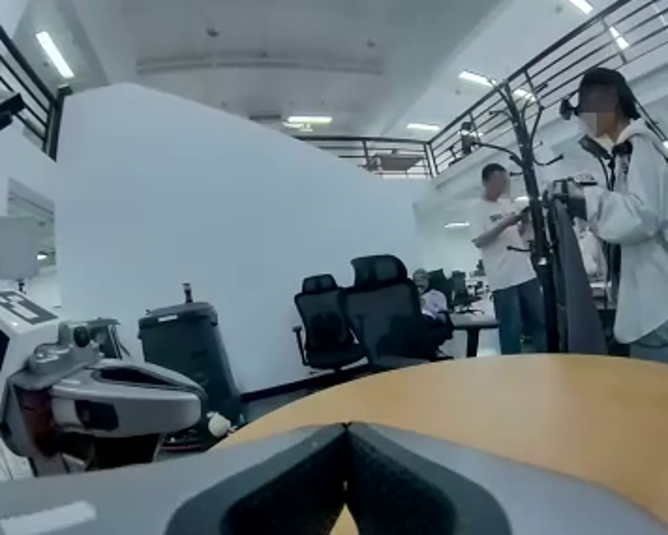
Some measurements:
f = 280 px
As for the surface at (x=319, y=207) and the surface at (x=175, y=335), the farther away is the surface at (x=319, y=207).
Of the surface at (x=426, y=111) and the surface at (x=248, y=179), the camera is closer to the surface at (x=248, y=179).
The surface at (x=408, y=47) appears at a camera distance of three hundred ninety-nine centimetres.
The surface at (x=175, y=335) and the surface at (x=408, y=47) are five hundred nineteen centimetres apart.
Between the surface at (x=224, y=85) and the surface at (x=134, y=64), the more distant from the lens is the surface at (x=224, y=85).
distance from the surface at (x=134, y=64) to the surface at (x=319, y=207) is roughly four hundred twenty-one centimetres
Taking depth into account, the surface at (x=248, y=179) and the surface at (x=224, y=85) are three hundred forty-three centimetres apart.
